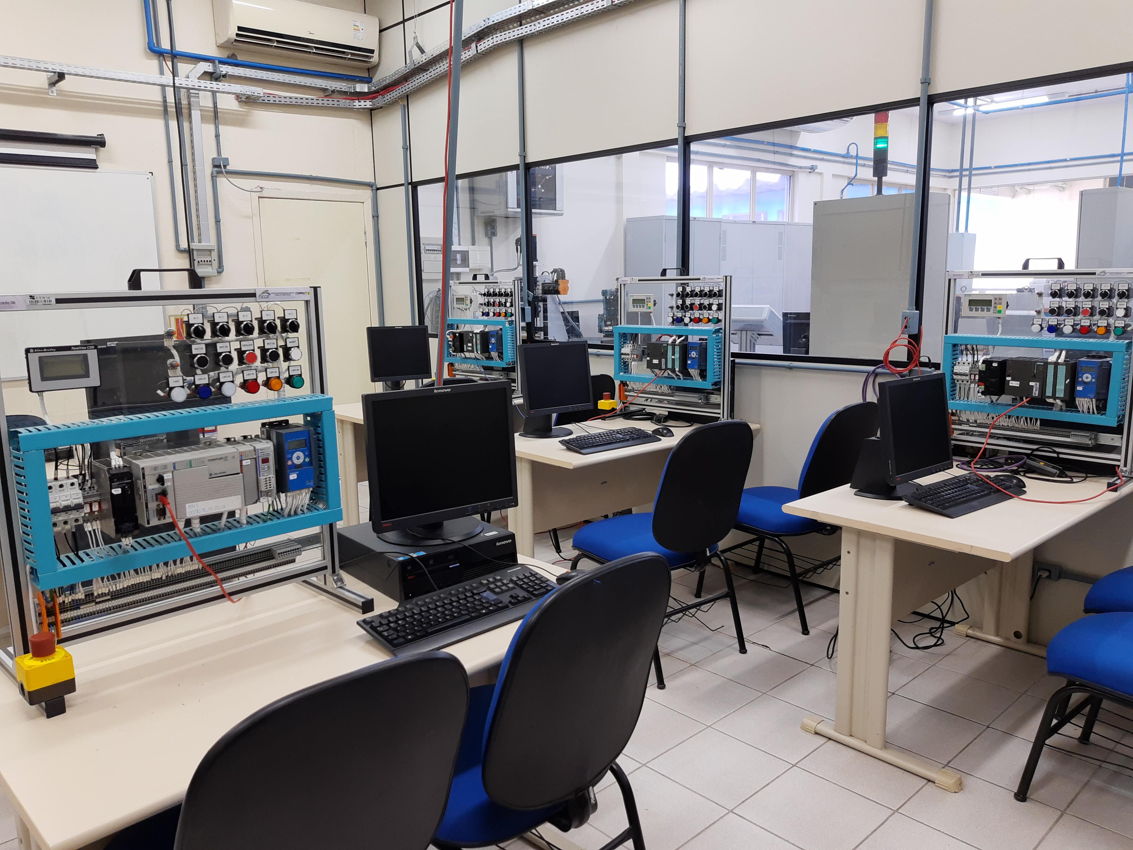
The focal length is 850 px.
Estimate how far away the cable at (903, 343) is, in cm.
346.5
